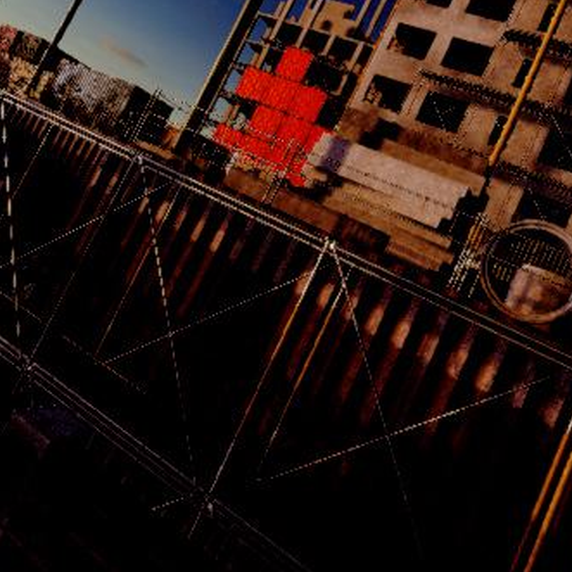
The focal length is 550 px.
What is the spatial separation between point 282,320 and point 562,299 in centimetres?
583

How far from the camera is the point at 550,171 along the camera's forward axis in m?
30.2

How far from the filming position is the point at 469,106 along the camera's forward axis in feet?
106

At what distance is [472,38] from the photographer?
32.6 meters

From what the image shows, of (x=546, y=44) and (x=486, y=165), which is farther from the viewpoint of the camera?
(x=546, y=44)

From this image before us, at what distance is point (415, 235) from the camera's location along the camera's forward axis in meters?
12.9

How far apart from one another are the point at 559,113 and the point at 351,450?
1083 inches

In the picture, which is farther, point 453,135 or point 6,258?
point 453,135

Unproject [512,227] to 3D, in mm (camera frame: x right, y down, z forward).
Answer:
(3911, -1018, 9171)

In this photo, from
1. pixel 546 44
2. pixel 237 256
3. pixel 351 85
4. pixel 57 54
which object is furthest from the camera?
pixel 351 85

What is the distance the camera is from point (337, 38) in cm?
6396

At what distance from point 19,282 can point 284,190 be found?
13.9m

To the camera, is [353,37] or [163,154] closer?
[163,154]

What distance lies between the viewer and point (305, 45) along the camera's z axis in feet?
228

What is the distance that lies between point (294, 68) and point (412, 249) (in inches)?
2207

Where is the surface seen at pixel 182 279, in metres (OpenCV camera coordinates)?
(-1.98, -0.22, 11.20)

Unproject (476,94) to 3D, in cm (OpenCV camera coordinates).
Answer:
(1132, -1139, 3057)

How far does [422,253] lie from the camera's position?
12.7m

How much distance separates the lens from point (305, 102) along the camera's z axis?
61.8 metres

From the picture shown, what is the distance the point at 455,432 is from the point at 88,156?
1947 centimetres

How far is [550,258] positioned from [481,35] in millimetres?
16388

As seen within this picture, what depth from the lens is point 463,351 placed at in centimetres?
885

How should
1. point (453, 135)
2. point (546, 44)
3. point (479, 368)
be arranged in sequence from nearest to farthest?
point (479, 368), point (546, 44), point (453, 135)
